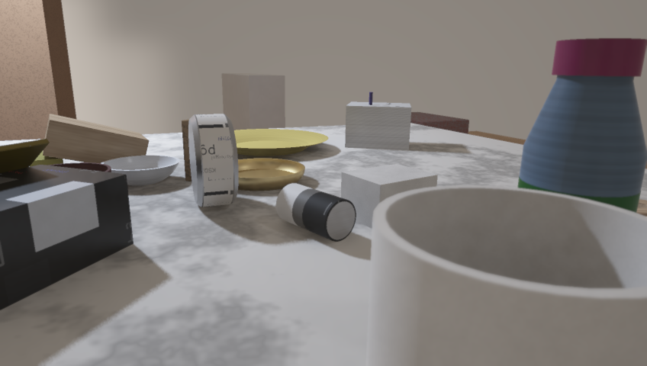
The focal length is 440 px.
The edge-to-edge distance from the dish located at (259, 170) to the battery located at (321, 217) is 8.4 cm.
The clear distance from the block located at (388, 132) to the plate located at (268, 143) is 3.0 cm.
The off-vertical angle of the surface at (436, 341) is 0°.
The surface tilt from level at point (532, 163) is 90°.
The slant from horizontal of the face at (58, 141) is 90°.
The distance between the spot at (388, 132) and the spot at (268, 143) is 19.9 cm.
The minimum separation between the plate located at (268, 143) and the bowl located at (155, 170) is 10.2 cm.
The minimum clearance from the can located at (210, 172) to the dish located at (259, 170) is 0.9 cm.
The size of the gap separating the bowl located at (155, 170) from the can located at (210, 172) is 4.7 cm.
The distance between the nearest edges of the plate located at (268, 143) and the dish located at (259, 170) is 5.7 cm.
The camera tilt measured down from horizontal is 15°.
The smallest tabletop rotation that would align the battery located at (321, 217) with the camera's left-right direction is 48°.
